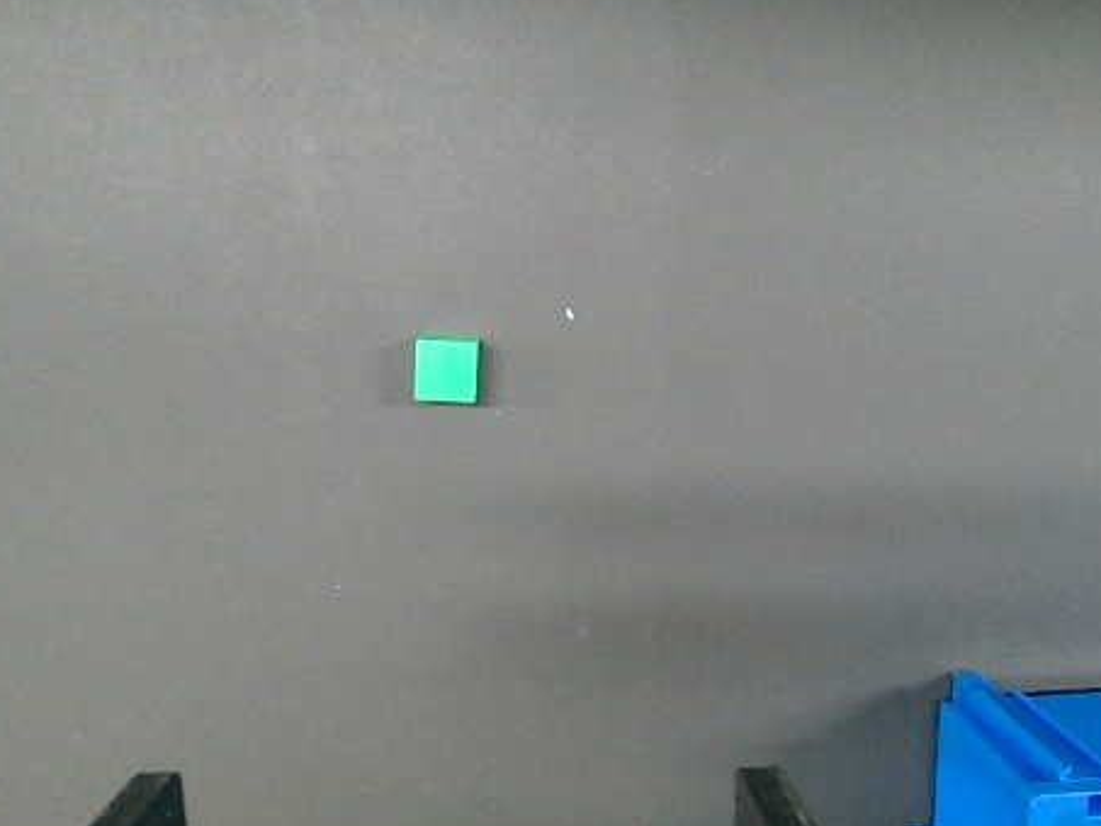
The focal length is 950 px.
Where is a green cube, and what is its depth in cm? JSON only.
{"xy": [448, 358], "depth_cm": 55.1}
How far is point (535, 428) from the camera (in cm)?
58.0
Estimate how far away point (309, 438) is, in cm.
58.0
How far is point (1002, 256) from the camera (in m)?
0.57
